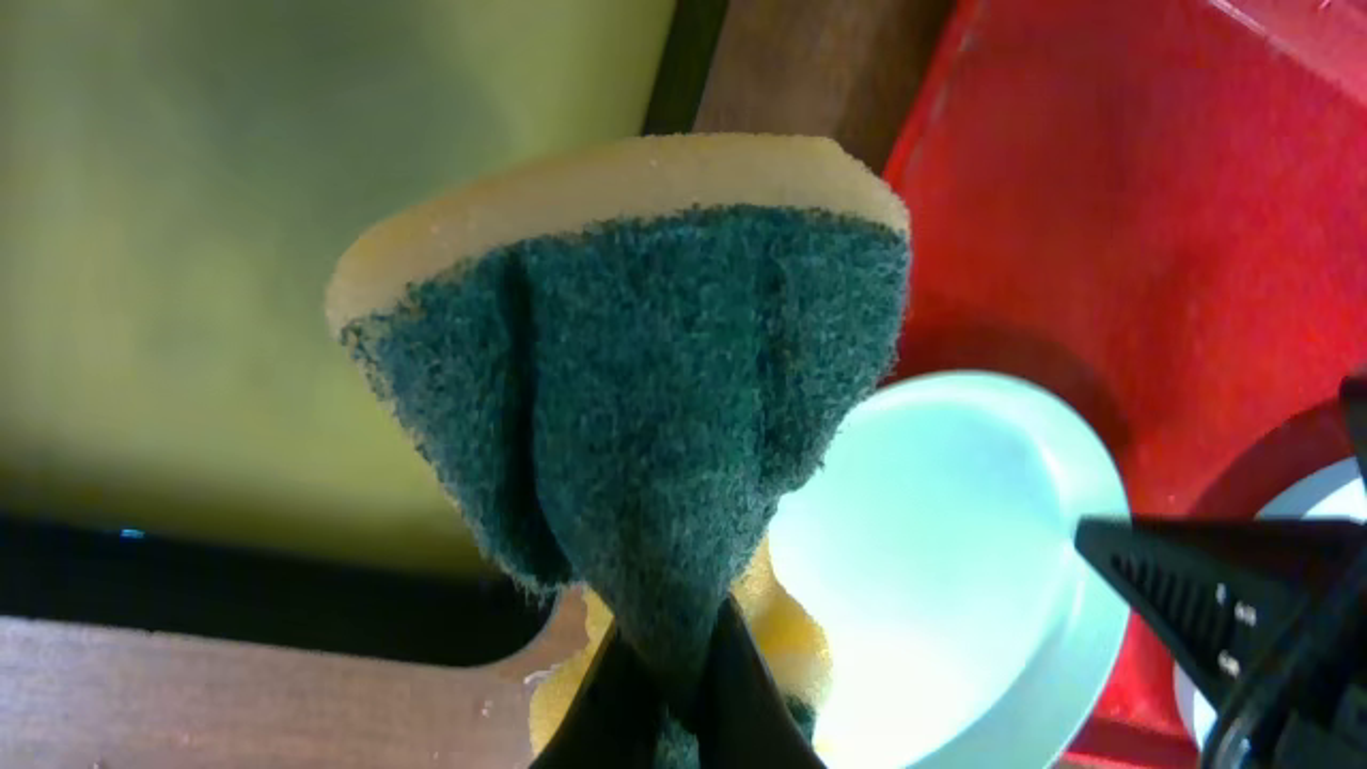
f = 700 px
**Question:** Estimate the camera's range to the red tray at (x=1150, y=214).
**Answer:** Roughly 25.4 cm.

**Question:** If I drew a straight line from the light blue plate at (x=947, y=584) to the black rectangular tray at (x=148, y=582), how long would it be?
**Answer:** Roughly 26.8 cm.

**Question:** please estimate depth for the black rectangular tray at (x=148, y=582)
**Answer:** Roughly 19.4 cm.

